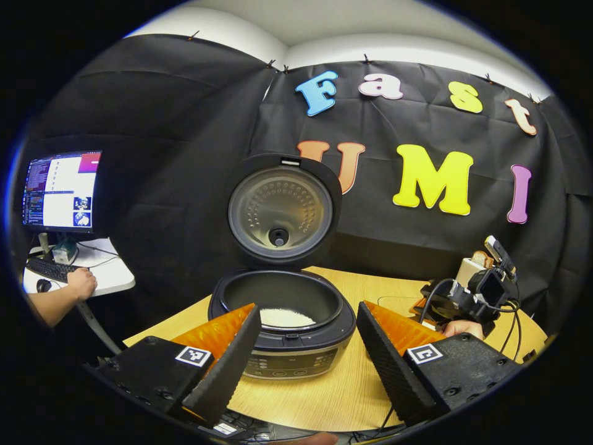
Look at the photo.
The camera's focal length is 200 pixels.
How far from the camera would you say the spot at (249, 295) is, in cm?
around 32.9cm
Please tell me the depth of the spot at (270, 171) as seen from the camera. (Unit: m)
around 0.316m
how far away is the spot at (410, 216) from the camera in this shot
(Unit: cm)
around 66.5cm
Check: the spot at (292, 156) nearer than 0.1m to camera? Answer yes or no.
no
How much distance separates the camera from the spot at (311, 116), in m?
around 0.870m
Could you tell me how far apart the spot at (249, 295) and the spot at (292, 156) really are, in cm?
around 28.6cm
